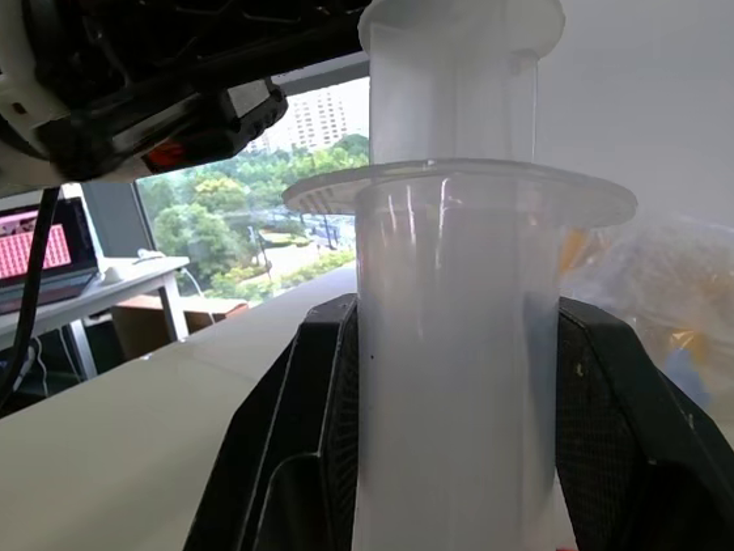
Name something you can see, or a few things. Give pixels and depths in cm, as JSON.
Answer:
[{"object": "syringe", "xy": [449, 367], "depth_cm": 8.0}]

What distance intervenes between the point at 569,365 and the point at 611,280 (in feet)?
1.288

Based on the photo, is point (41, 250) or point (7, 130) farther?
point (41, 250)

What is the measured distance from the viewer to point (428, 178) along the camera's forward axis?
0.260 ft

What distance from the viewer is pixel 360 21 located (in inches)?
3.55

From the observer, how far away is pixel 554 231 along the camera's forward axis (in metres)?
0.083

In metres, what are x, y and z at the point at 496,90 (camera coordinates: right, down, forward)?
(0.021, -0.030, 0.084)

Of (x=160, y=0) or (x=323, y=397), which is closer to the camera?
(x=323, y=397)

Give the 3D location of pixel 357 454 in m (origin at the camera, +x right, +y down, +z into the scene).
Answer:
(-0.002, 0.031, 0.088)

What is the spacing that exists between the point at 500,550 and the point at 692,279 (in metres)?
0.429

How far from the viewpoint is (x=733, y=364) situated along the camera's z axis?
33.6 centimetres

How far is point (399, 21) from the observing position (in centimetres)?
8.5

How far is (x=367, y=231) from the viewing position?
3.38 inches

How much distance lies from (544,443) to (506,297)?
0.024m

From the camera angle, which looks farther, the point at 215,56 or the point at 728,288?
the point at 728,288

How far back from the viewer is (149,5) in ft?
0.343

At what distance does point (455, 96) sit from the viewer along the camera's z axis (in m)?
0.084

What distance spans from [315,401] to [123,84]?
0.093 meters
